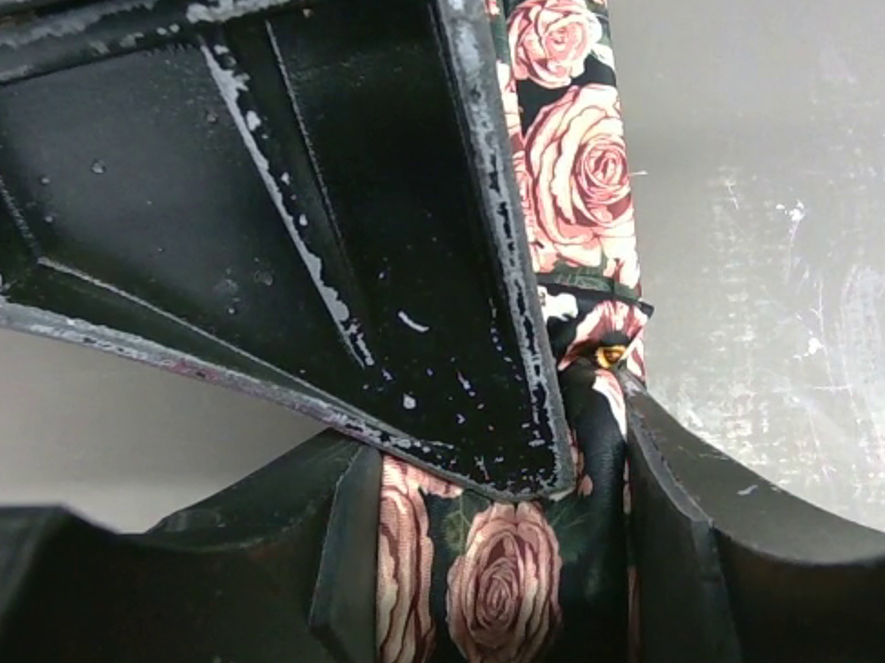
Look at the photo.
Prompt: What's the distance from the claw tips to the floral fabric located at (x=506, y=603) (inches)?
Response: roughly 2.1 in

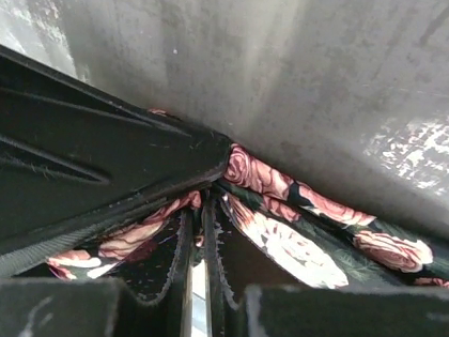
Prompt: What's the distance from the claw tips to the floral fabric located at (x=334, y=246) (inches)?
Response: roughly 2.0 in

